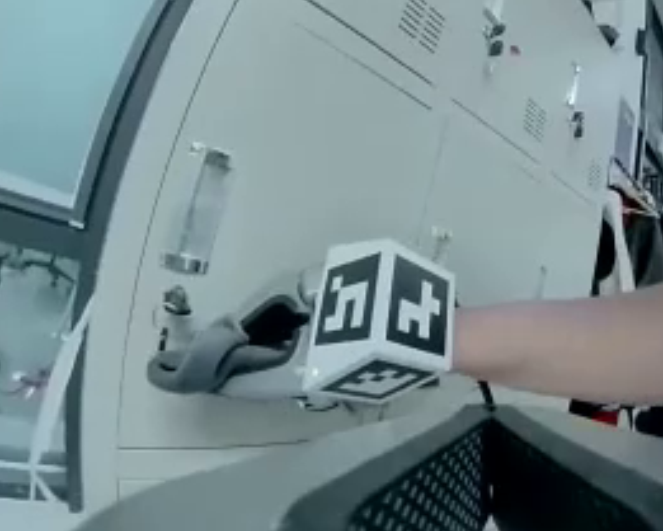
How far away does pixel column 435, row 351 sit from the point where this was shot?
23 centimetres
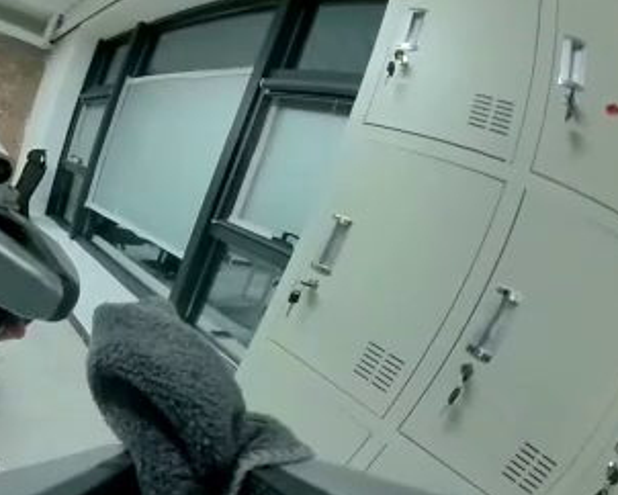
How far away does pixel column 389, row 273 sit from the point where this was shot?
54 centimetres
